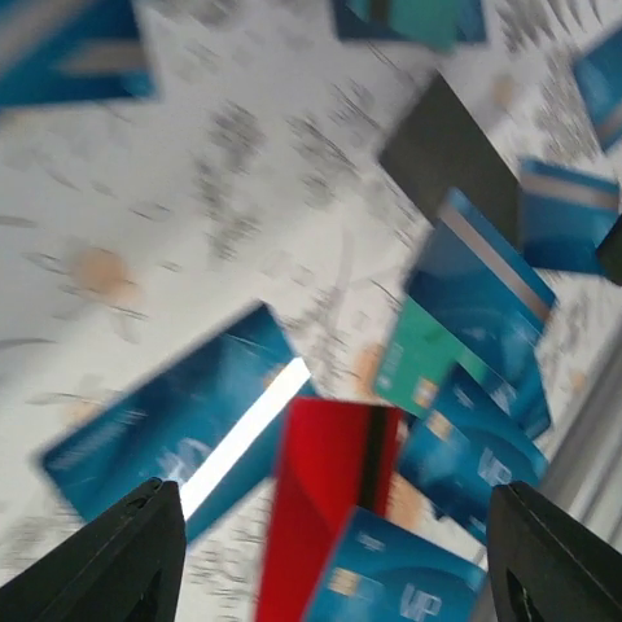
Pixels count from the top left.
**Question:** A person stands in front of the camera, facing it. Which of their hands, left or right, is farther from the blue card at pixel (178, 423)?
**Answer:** left

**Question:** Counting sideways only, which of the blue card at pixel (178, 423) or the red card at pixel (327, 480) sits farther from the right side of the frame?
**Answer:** the blue card

